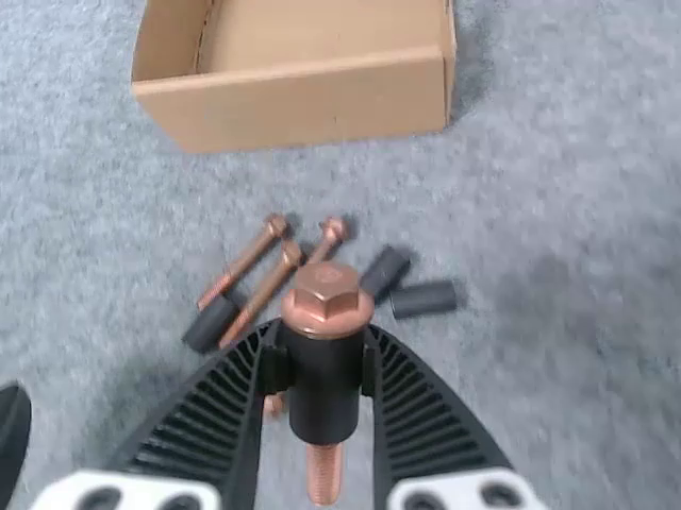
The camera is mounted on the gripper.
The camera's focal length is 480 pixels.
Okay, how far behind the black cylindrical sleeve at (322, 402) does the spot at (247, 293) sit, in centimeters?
17.6 centimeters
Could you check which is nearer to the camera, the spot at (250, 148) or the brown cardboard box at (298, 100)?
the brown cardboard box at (298, 100)
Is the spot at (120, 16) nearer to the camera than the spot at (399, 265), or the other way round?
the spot at (399, 265)
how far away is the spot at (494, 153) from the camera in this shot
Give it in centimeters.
29.5 centimeters
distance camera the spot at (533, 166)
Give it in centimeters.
28.6 centimeters
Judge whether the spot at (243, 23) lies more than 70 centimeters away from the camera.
no
